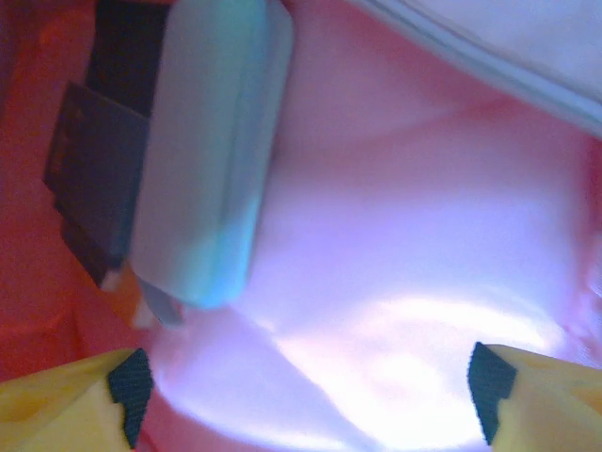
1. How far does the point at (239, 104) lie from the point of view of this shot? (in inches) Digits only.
7.3
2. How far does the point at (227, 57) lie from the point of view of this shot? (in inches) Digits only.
7.5
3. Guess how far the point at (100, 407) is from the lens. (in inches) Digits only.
2.9
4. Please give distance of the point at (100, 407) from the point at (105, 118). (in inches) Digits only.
9.5
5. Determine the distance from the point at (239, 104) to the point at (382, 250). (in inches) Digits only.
4.0
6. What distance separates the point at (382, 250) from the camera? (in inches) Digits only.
7.3
